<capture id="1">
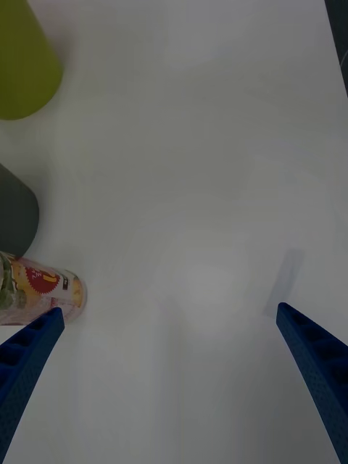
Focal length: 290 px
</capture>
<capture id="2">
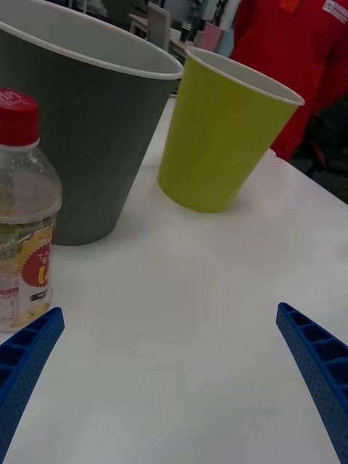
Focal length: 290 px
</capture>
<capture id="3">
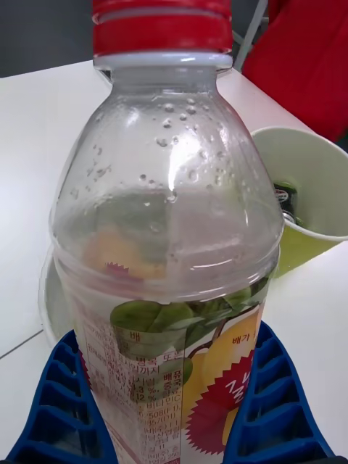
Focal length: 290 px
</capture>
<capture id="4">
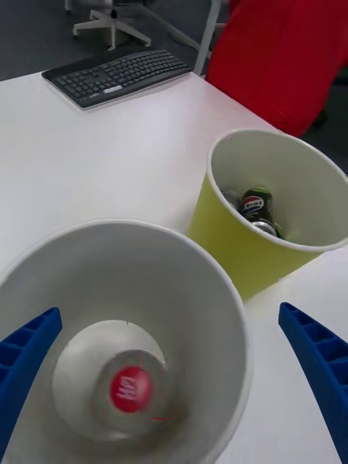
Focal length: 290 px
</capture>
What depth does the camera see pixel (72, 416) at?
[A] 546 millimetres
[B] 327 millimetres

B

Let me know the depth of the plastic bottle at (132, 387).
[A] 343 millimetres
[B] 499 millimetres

A

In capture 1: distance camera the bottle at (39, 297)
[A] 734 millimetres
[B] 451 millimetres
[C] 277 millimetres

C

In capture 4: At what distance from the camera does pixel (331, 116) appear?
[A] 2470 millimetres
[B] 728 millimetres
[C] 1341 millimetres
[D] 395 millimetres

A

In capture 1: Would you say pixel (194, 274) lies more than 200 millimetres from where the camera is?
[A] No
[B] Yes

B

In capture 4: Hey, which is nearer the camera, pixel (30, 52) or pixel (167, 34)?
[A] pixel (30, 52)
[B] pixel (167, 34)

A

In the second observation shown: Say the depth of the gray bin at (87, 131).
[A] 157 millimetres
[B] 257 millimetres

B

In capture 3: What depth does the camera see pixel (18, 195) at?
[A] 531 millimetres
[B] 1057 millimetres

A

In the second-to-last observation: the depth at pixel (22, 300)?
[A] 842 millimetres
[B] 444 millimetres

B

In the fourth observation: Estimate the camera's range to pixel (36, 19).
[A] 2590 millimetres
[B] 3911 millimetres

A

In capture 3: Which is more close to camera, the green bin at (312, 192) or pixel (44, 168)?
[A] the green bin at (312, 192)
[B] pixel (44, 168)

A

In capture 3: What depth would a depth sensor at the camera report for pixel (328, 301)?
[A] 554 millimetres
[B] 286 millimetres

A

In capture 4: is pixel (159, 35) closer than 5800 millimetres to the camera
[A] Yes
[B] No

A

